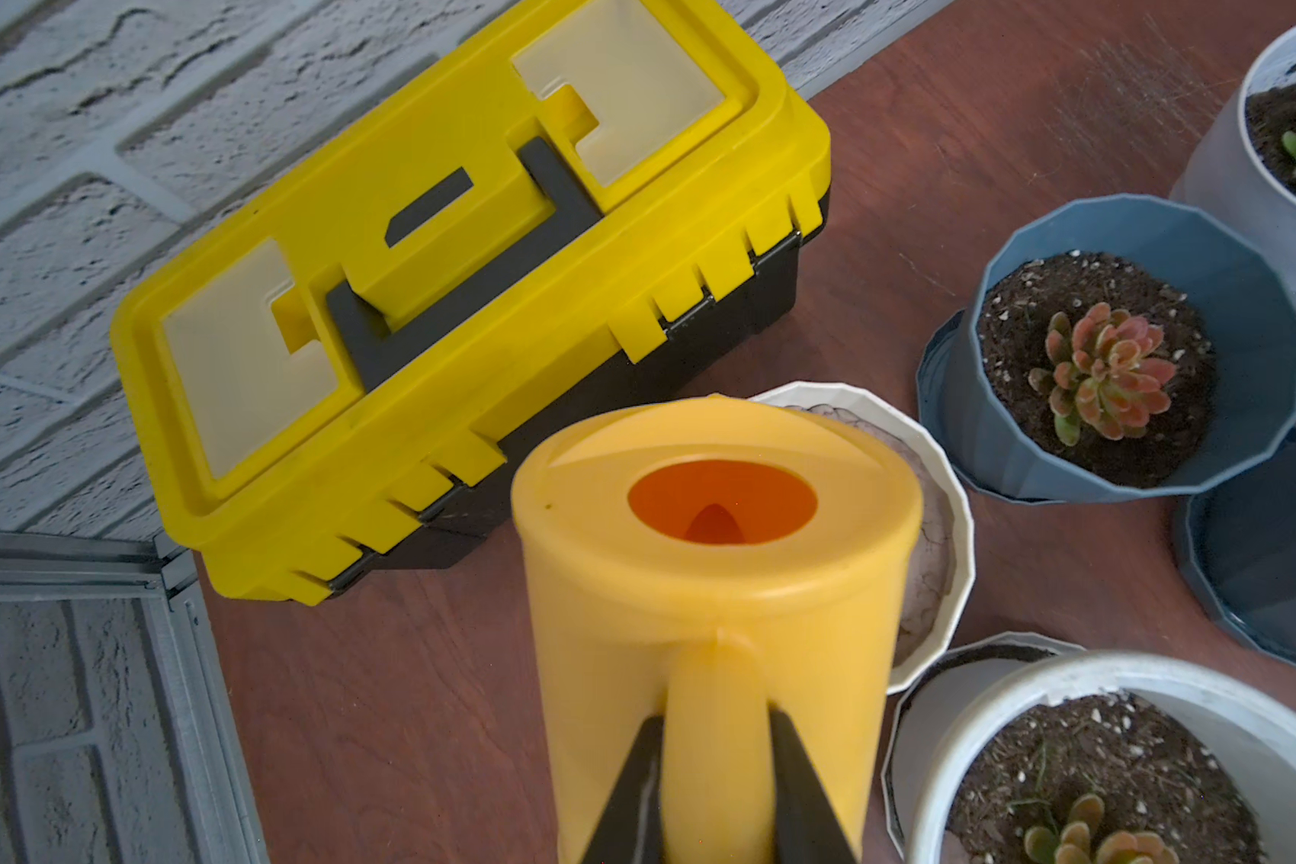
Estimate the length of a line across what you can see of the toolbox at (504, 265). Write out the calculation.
Real size ≈ 33.6 cm
Endpoints: (164, 523), (773, 62)
Size in pixels = √((773 − 164)² + (523 − 62)²) = 764 px
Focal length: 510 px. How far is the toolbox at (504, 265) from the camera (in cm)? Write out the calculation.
Depth = focal length × real size ÷ size in pixels = 510 × 33.6 ÷ 764 = 22.4 cm
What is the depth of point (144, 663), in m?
0.428
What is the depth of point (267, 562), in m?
0.241
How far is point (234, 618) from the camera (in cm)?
41.4
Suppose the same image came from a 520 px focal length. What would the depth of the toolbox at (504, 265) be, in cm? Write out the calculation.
Depth = focal length × real size ÷ size in pixels = 520 × 33.6 ÷ 764 = 22.9 cm
